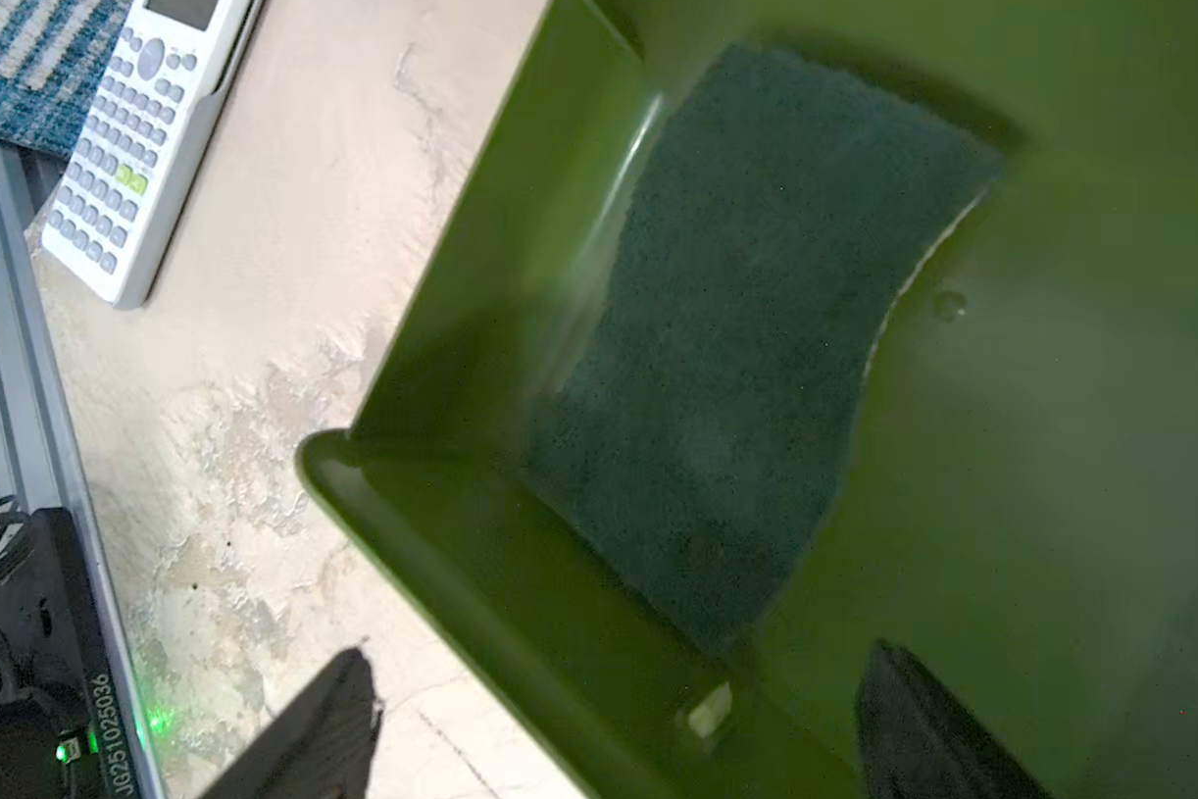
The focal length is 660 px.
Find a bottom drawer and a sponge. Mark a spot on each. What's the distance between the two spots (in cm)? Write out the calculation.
Bottom drawer: at (504, 192), depth: about 16.7 cm
Sponge: at (749, 344), depth: about 15.7 cm
Offset in the image plane: about 7.0 cm
Depth offset = 16.7 - 15.7 = 1.0 cm
Distance = sqrt(offset in the image plane^2 + depth offset^2) = sqrt(7.0^2 + 1.0^2) = 7.1 cm
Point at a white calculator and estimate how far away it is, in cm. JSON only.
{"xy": [163, 99], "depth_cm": 28.7}
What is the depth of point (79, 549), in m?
0.29
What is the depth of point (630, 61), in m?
0.18
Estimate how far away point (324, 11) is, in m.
0.27
